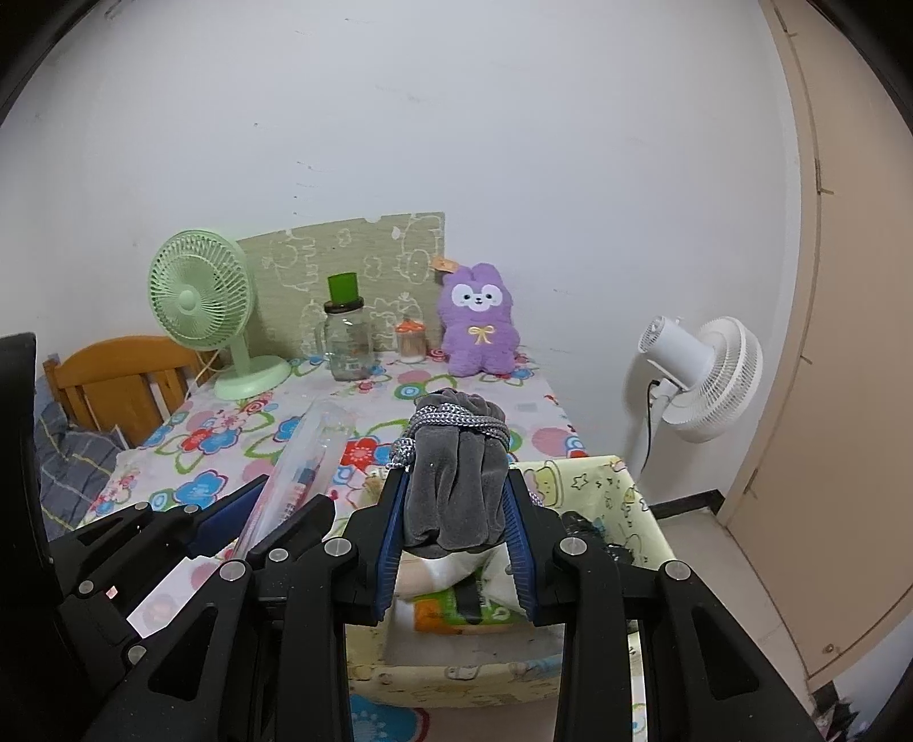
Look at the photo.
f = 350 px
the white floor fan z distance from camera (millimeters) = 583
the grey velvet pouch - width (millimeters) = 32
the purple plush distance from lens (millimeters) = 596
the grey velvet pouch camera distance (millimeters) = 107
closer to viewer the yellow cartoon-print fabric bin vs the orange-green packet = orange-green packet
